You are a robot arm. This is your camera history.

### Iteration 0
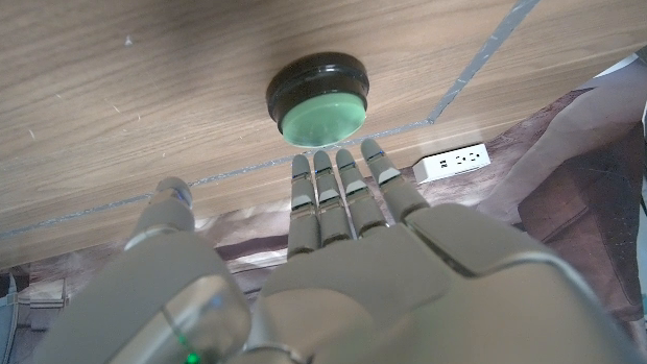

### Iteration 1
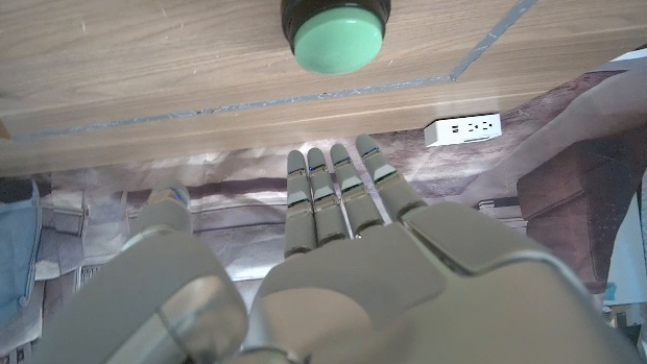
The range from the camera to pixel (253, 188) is 60.3 centimeters.
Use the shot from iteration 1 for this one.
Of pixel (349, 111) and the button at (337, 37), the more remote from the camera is pixel (349, 111).
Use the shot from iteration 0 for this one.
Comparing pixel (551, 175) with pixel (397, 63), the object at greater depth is pixel (551, 175).
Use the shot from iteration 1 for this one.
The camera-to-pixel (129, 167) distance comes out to 63.2 centimeters.
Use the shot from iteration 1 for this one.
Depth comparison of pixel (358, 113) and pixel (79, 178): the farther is pixel (79, 178).
